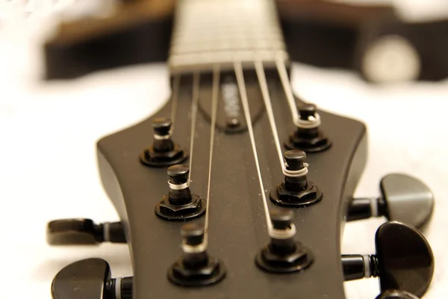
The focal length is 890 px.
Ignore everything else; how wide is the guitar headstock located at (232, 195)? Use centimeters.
6 cm

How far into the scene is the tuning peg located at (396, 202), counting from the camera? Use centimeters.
25 cm

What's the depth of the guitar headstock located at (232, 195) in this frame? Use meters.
0.24 m

